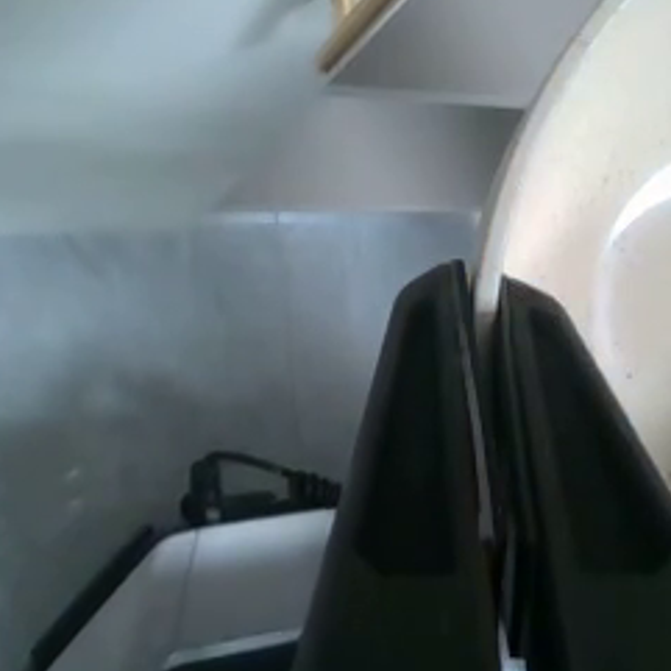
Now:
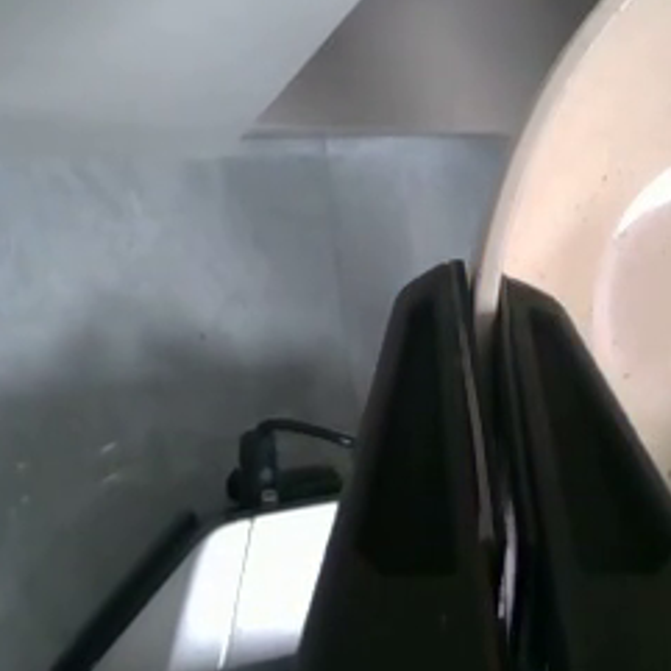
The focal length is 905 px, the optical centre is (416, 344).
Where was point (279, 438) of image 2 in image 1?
[223, 467]
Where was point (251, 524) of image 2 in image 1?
[196, 536]
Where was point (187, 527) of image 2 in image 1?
[144, 538]
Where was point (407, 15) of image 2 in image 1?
[347, 112]
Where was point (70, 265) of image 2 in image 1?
[56, 319]
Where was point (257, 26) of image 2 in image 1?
[202, 154]
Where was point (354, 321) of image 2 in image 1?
[300, 368]
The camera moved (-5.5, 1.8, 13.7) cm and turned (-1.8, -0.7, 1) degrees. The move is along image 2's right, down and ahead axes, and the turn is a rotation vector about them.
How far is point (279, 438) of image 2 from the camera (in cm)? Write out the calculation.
Match in image 1: (223, 467)
Lens distortion: small
Without the rotation = (223, 467) rotated by (1.8, 0.7, -1) degrees = (237, 441)
Disparity in x = 237 − 279 = -42 px
Pixels from centre = 237 − 416 = -179 px
Depth = (focal length × move right − pixels from centre × move ahead) ÷ disparity = (905 × (-5.5) − (-179) × 13.7) ÷ (-42) = (-4977.5 − (-2452.3)) ÷ (-42) = -2525.2 ÷ (-42) = 60.1 cm
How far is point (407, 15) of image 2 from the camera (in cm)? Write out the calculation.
Match in image 1: (347, 112)
Lens distortion: small
Without the rotation = (347, 112) rotated by (1.8, 0.7, -1) degrees = (353, 83)
Disparity in y = 83 − 15 = 68 px
Pixels from centre = 83 − 344 = -261 px
Depth = (focal length × move down − pixels from centre × move ahead) ÷ disparity = (905 × 1.8 − (-261) × 13.7) ÷ 68 = (1629 − (-3575.7)) ÷ 68 = 5204.7 ÷ 68 = 76.5 cm
